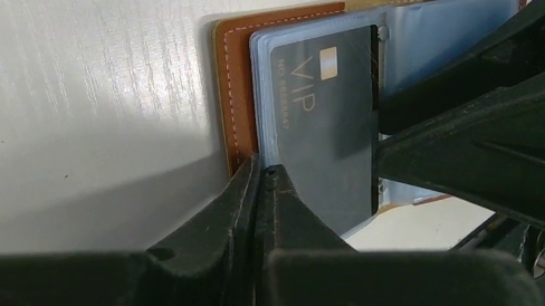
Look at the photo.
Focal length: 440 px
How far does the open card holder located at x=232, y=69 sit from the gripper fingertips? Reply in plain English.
Distance from the fingertips to the open card holder located at x=232, y=69: 3.7cm.

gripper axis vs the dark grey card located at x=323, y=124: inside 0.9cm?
No.

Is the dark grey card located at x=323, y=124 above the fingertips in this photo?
Yes.

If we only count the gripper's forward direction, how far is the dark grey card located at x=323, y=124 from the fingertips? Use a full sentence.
Along the tool axis, the dark grey card located at x=323, y=124 sits beyond the tool tip by 2.4cm.

